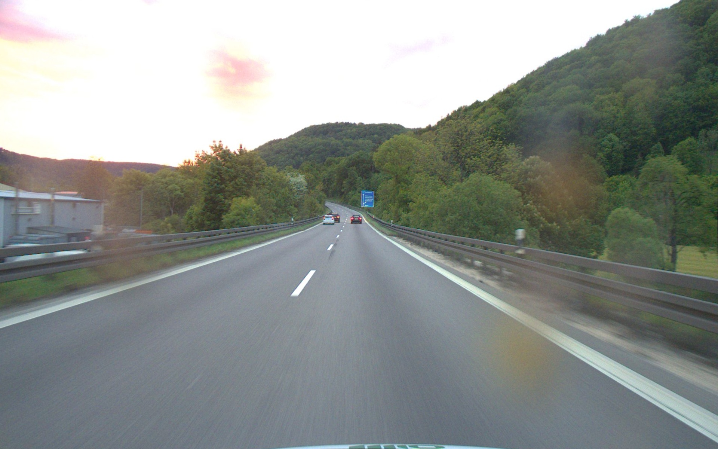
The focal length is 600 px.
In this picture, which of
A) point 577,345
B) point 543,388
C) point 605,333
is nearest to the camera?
point 543,388

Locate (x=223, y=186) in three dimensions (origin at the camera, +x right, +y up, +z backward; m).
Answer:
(-16.34, 3.71, -69.64)

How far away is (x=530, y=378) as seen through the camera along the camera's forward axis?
6148mm

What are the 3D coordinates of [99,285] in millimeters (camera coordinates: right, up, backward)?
(-5949, -1379, -13529)

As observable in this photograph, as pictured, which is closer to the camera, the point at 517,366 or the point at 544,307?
the point at 517,366

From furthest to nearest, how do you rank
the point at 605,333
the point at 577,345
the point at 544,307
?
the point at 544,307 > the point at 605,333 > the point at 577,345

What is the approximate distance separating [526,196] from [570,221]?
22.8ft

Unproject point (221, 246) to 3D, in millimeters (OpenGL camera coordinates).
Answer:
(-6283, -1085, -26457)

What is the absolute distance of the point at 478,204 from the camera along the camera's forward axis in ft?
201

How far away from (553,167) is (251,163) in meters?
35.7

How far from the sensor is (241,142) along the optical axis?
7433 cm

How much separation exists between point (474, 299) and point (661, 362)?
5.20 metres

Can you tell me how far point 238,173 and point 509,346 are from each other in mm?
67108

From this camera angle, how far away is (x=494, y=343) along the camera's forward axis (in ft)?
25.5

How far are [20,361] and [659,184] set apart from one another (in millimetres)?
69401

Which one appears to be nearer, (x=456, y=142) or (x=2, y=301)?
(x=2, y=301)

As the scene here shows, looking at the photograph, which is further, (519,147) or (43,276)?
(519,147)

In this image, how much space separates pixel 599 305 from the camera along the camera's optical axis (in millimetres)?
10700

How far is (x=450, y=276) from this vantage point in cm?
1673

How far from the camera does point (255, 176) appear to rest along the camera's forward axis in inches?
2973

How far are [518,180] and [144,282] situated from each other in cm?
5846

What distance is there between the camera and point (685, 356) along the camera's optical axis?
7.42m

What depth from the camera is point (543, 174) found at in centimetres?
6609
